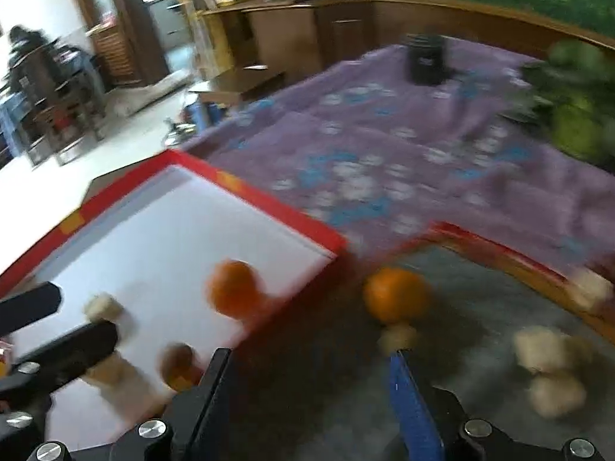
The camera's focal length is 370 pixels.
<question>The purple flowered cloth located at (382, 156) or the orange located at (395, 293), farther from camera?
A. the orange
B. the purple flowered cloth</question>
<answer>B</answer>
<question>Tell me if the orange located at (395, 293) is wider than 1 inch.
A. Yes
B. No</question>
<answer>A</answer>
